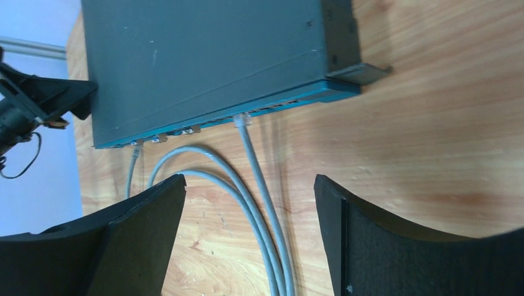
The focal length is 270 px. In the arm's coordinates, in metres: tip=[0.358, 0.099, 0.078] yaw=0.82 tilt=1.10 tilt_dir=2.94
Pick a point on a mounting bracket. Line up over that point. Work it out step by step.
Mounting bracket: pixel (361, 73)
Going straight down, the gripper lands at: (310, 173)
Offset right in the picture ≈ 0.052 m
Offset up in the picture ≈ 0.056 m
Picture right, in the arm's axes = (cos(yaw), sin(yaw)) = (cos(0.82), sin(0.82)) = (0.682, 0.731)
Picture up, in the arm's axes = (-sin(yaw), cos(yaw)) = (-0.731, 0.682)
Move = offset right * picture right + offset up * picture up = 0.052 * (0.682, 0.731) + 0.056 * (-0.731, 0.682) = (-0.005, 0.076) m
Goal = tip + move = (0.358, 0.099) + (-0.005, 0.076) = (0.353, 0.175) m
Length of the move = sqrt((-0.005)^2 + 0.076^2) = 0.076 m
Lined up already (within 0.02 m)? 0.076 >= 0.02, so no
